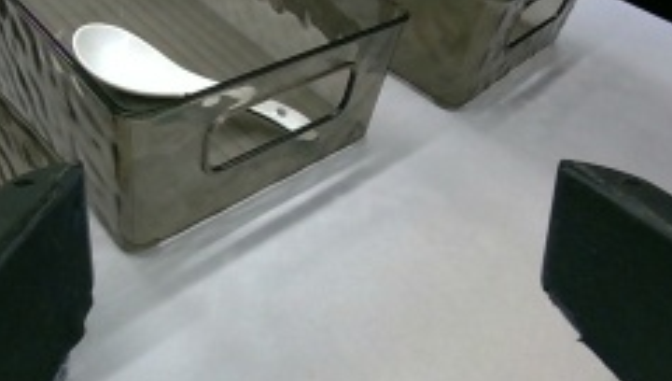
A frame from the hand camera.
distance camera the surface at (499, 295)
Report lengths in cm. ~27.9 centimetres
distance camera the surface at (236, 57)
Report lengths in cm. ~36.1 centimetres
distance camera the surface at (43, 289)
Report lengths in cm. ~7.7 centimetres
distance camera the surface at (407, 376)
Report lengths in cm. ~24.0 centimetres
distance camera the surface at (169, 93)
Report lengths in cm. ~30.2 centimetres
distance camera the surface at (578, 107)
Report lengths in cm. ~40.2 centimetres
Find the distance between the surface at (236, 57) and the surface at (43, 289). Report lengths in cm. ~30.0 centimetres
How far is the surface at (63, 303) from me, looking through this camera? Report lengths in cm. ~8.3 centimetres
